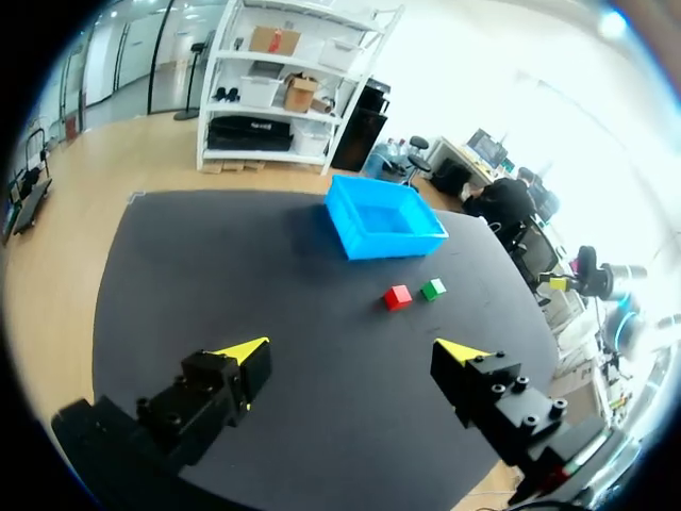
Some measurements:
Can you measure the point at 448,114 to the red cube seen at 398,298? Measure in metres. ~2.78 metres
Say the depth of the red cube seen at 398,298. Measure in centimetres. That's 34 centimetres.
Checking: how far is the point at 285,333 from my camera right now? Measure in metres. Somewhere near 0.27 metres.
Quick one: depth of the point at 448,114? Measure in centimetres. Roughly 211 centimetres from the viewpoint.
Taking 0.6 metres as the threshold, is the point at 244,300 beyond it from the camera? No
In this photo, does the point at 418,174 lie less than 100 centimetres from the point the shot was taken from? No
